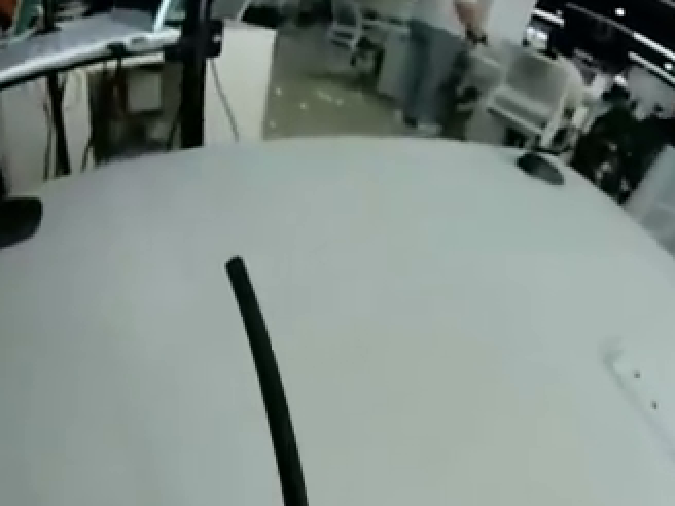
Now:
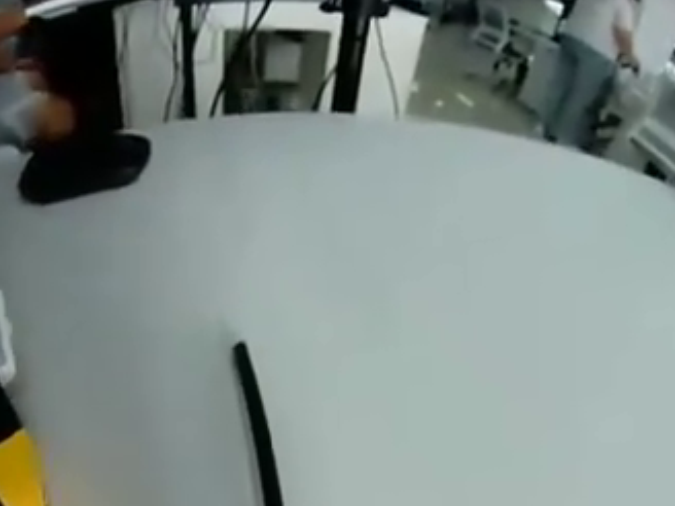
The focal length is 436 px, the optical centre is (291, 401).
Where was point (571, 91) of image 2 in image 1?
[424, 74]
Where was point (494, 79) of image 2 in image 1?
[353, 73]
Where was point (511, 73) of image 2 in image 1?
[368, 65]
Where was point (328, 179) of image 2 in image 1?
[176, 208]
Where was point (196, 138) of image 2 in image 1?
[74, 191]
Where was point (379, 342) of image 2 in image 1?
[218, 314]
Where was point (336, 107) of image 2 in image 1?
[186, 144]
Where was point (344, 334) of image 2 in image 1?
[193, 313]
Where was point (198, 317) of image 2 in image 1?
[94, 321]
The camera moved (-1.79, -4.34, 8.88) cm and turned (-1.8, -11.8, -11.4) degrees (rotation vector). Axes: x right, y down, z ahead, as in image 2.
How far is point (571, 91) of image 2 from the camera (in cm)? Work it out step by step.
Match in image 1: (424, 74)
Lens distortion: too large to triangulate
Depth by eye ≈ 205.6 cm
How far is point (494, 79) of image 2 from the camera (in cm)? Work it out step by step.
Match in image 1: (353, 73)
Lens distortion: too large to triangulate
Depth by eye ≈ 306.4 cm
